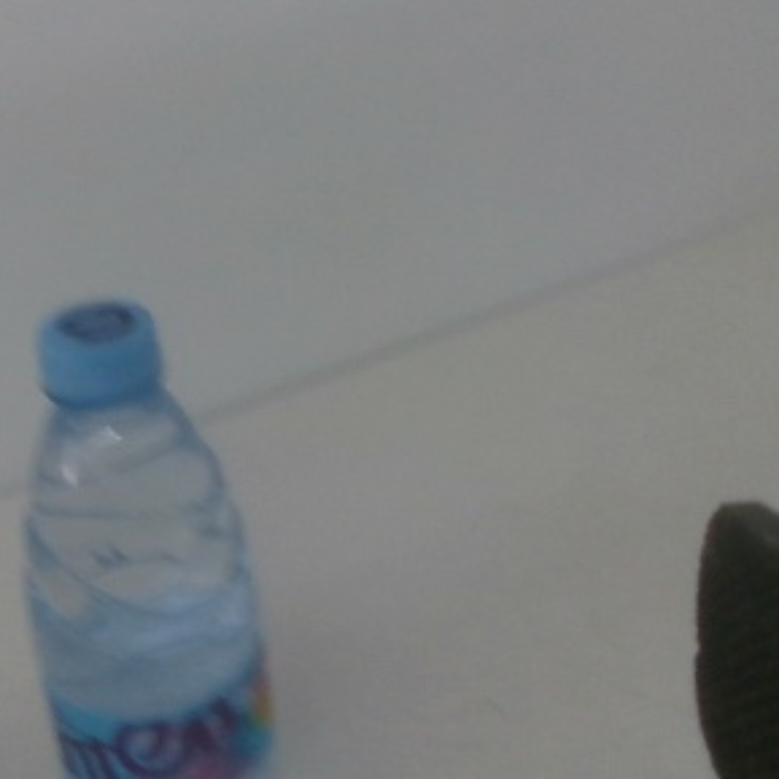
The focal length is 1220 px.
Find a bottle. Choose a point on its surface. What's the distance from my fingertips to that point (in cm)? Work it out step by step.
Where the fingertips would meet: at (337, 593), depth ≈ 11.9 cm
Bottle: at (144, 615), depth ≈ 33.1 cm
Ahead = object depth - fingertip depth = 33.1 - 11.9 = 21.2 cm
Right of the fingertips ≈ -4.6 cm
Down from the fingertips ≈ 5.7 cm
Distance = sqrt(ahead^2 + right^2 + down^2) = sqrt(21.2^2 + (-4.6)^2 + 5.7^2) = 22.4 cm
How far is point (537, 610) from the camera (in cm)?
44.0
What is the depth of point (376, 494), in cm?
50.8
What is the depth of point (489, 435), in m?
0.540
